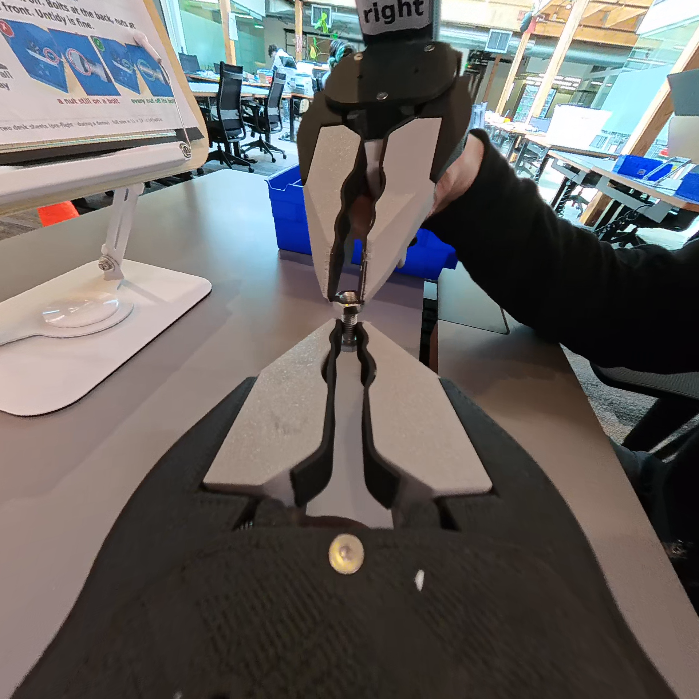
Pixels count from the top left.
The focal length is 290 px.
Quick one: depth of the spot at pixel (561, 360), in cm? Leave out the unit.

35.1

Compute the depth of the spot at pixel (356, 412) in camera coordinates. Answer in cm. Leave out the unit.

25.9

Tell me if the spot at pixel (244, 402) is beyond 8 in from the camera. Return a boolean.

false

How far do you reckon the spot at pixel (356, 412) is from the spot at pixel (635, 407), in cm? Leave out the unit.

179.8

